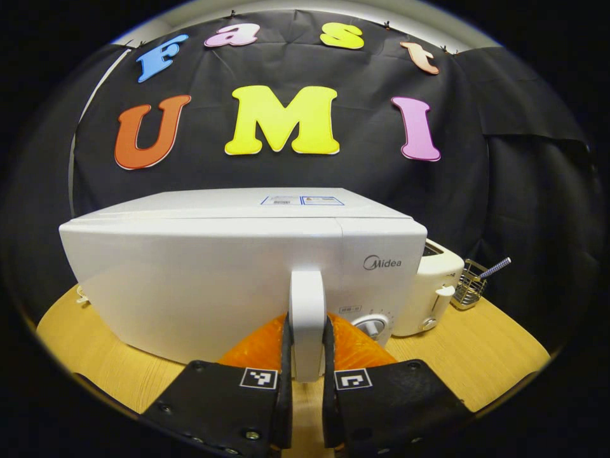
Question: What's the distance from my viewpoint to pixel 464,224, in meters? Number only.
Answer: 0.667

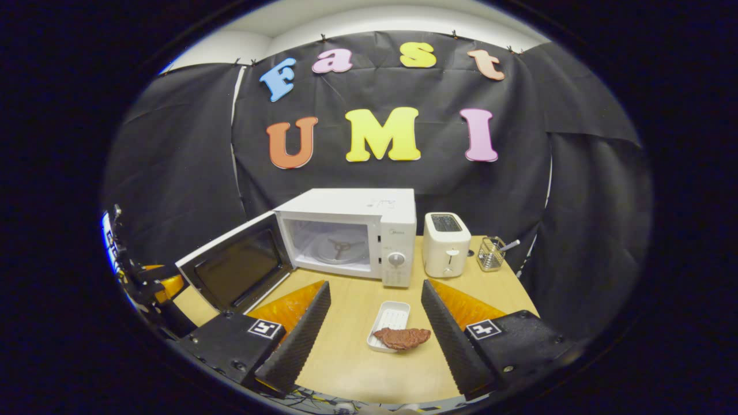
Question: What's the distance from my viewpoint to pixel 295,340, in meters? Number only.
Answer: 0.065

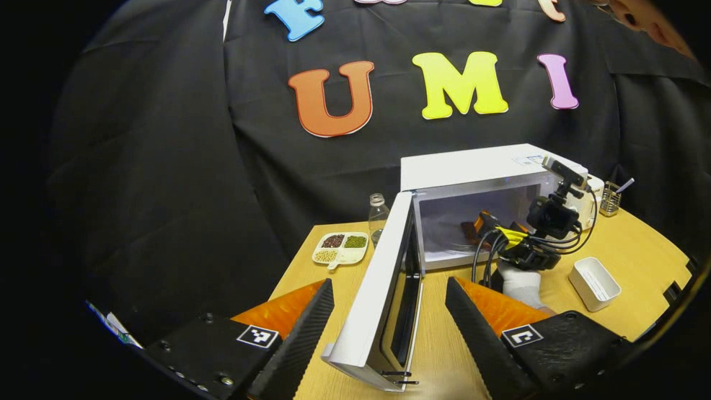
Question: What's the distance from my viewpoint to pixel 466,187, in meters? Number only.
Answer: 0.390

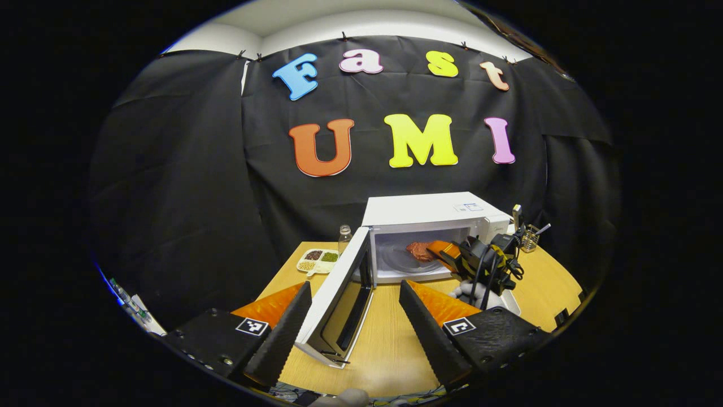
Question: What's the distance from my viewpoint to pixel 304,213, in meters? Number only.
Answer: 0.890

